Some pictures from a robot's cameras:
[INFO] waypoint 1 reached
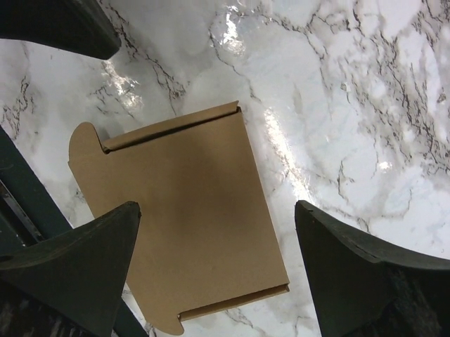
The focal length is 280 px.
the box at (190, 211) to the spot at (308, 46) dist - 13 centimetres
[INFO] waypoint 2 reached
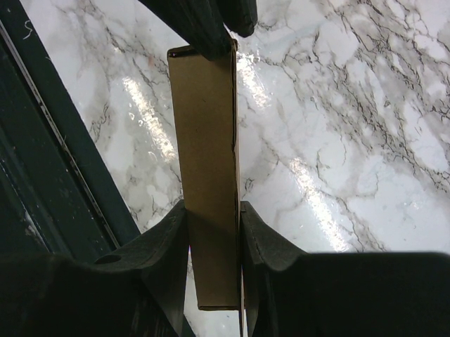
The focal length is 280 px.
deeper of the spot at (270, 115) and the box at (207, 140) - The spot at (270, 115)
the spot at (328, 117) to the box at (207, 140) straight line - 19 centimetres
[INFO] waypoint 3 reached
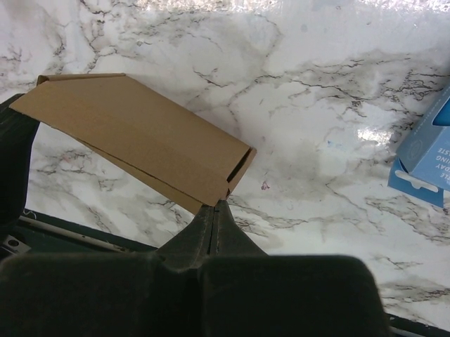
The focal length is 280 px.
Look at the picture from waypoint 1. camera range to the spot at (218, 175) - 17 centimetres
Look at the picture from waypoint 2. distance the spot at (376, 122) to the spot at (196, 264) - 22 centimetres
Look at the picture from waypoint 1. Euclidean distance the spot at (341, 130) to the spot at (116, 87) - 15 centimetres
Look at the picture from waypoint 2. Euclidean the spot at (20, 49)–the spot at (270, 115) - 27 centimetres
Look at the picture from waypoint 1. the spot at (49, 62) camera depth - 17 centimetres
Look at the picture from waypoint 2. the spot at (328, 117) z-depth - 26 centimetres
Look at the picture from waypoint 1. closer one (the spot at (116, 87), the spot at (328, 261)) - The spot at (328, 261)
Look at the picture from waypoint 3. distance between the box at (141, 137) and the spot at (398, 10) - 17 centimetres
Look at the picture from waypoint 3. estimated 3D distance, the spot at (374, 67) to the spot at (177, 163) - 14 centimetres
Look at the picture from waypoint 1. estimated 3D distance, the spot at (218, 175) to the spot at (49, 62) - 13 centimetres
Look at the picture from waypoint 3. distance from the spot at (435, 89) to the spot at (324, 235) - 14 centimetres
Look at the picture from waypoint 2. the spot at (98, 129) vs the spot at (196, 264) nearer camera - The spot at (196, 264)
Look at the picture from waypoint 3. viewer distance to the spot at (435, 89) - 17 centimetres
